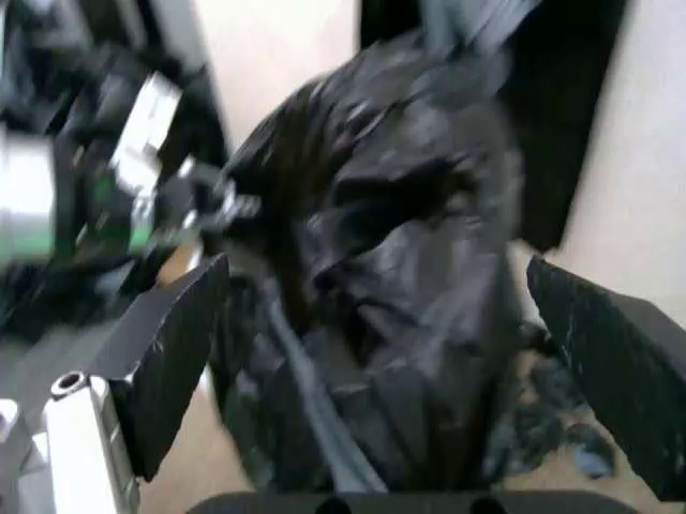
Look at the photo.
Between point (584, 247) and point (592, 101), the nearer to the camera turns out to be point (592, 101).
In camera coordinates, point (262, 174) has a depth of 33.7 centimeters.
The vector from point (585, 229) to point (578, 87) has a length of 18.4 centimeters.
